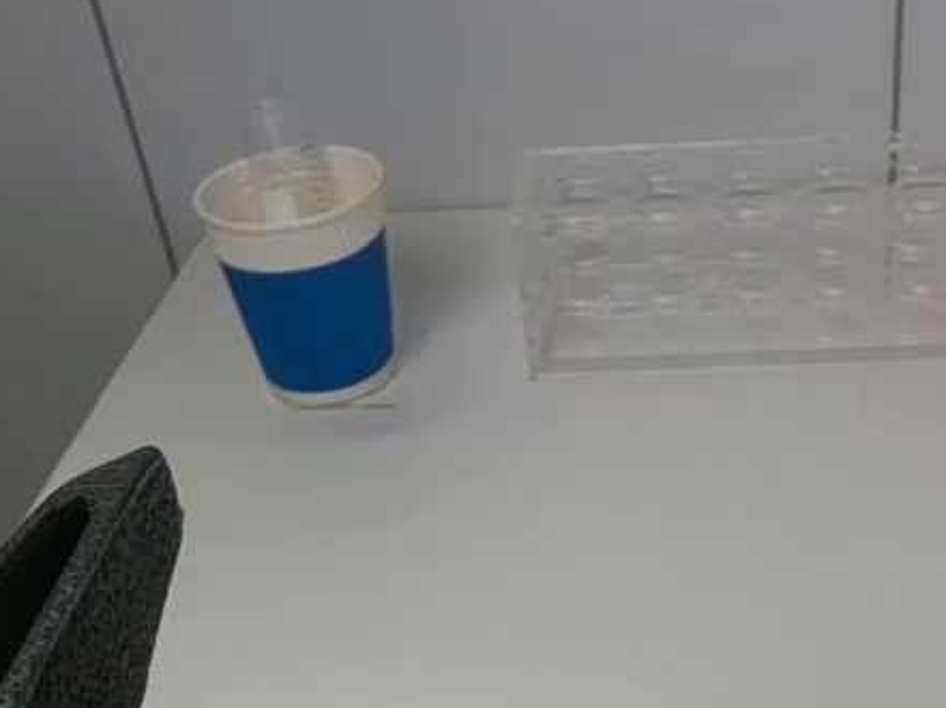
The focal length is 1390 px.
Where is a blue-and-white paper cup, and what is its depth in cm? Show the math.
Pixel: (305, 262)
Edges: (232, 290), (387, 267)
Apparent size = sqrt((387 - 232)**2 + (290 - 267)**2) = 157 px
Physical size ~ 6.4 cm
Depth = focal length * physical size / apparent size = 1390 * 6.4 / 157 = 56.7 cm
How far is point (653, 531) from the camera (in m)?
0.524
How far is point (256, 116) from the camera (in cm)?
73.6
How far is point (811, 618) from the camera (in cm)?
47.9
